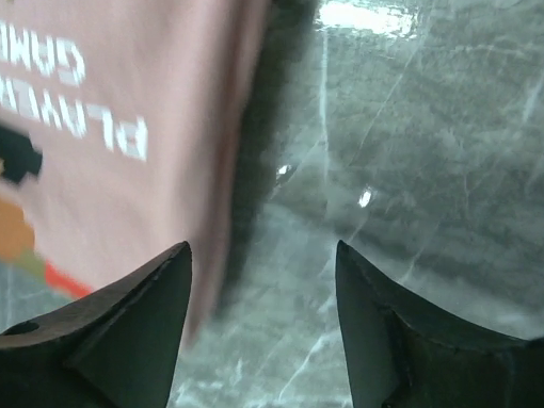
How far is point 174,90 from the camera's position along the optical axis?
0.454 feet

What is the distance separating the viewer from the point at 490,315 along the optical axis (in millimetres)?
148

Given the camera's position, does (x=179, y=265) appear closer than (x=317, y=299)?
Yes

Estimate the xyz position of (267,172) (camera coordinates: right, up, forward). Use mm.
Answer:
(-2, 13, 168)

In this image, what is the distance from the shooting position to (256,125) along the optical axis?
0.535 feet

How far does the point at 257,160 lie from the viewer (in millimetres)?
168

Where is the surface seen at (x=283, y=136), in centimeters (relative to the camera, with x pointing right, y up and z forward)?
(0.4, 2.6, 16.0)

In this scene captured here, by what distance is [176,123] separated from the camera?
14.2 cm

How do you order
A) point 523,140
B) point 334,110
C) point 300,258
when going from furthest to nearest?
point 300,258
point 334,110
point 523,140

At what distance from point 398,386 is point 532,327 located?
0.100 meters

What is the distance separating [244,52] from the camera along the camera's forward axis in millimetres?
139

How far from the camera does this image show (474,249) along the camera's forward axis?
14.2 centimetres

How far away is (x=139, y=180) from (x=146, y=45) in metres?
0.051

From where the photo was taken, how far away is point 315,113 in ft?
0.495

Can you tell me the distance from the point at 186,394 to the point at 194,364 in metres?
0.027

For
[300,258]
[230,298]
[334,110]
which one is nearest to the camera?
[334,110]

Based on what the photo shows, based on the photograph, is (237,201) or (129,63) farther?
(237,201)

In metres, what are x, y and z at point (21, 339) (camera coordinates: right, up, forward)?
(-0.039, -0.021, 0.066)

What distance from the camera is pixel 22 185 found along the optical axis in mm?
191

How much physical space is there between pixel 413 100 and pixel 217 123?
6.5 cm

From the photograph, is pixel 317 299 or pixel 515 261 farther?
pixel 317 299

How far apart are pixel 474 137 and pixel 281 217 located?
3.07 inches

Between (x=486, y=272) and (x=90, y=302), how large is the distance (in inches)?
4.91
